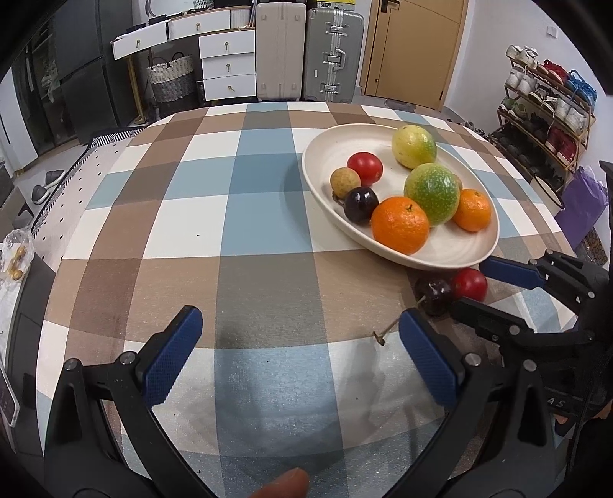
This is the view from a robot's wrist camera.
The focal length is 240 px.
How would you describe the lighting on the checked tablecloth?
Bright and fairly even.
Which would the camera see as farther away: the spot at (294, 320) or the spot at (269, 249)?
As for the spot at (294, 320) and the spot at (269, 249), the farther away is the spot at (269, 249).
distance the dark cherry at (435, 293) and the spot at (364, 88)
(Unit: inches)
As the crow flies, the dark cherry at (435, 293) to the spot at (364, 88) is 100.9 in.
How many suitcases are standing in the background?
There are two suitcases in the background.
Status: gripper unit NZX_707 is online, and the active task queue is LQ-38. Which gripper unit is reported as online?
The gripper unit reported as online is NZX_707.
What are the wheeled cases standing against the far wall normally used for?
They are normally used for carrying clothes and belongings when travelling.
Camera distance of the red tomato at (469, 284)? (Unit: inches)
The red tomato at (469, 284) lies at roughly 4.9 in from the camera.
Check whether the spot at (364, 88) lies at a greater depth than the dark cherry at (435, 293). Return a boolean.
True
